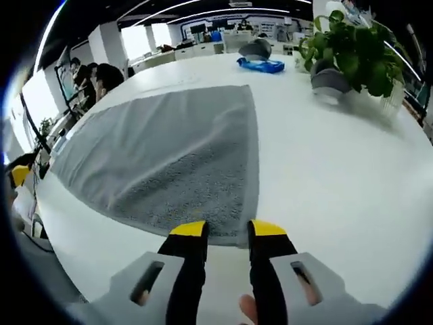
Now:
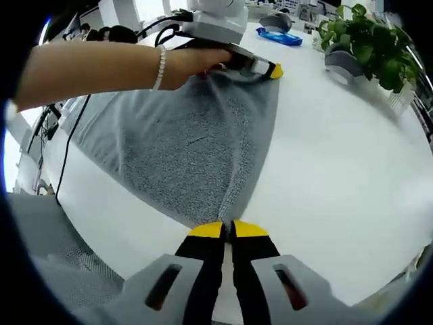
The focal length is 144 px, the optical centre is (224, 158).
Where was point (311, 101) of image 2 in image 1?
[305, 138]
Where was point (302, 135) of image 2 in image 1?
[300, 184]
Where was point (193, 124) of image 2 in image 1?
[174, 189]
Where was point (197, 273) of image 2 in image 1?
on the gripper
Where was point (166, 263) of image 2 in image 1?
on the gripper
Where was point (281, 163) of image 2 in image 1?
hidden
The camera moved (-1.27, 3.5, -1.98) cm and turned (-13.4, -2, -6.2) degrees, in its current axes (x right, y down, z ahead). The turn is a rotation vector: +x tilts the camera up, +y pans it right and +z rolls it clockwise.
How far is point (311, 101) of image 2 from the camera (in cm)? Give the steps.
In image 1: (305, 138)
Lens distortion: too large to triangulate
Depth ≈ 19.4 cm
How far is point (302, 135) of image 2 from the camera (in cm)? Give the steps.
In image 1: (300, 184)
Lens distortion: too large to triangulate
Depth ≈ 16.4 cm
